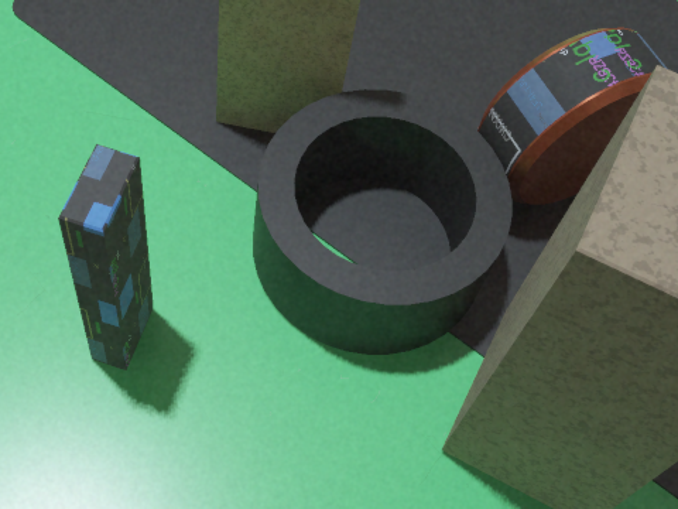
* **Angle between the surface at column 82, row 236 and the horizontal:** 90 deg
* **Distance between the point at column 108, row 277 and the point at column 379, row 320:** 11.3 cm
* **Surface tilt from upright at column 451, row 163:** 0 deg
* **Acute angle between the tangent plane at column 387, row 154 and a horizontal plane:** 90 deg
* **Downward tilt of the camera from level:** 60 deg
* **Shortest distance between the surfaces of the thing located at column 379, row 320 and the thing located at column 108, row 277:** 4.8 cm
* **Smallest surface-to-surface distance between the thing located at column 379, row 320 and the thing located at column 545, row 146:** 0.4 cm
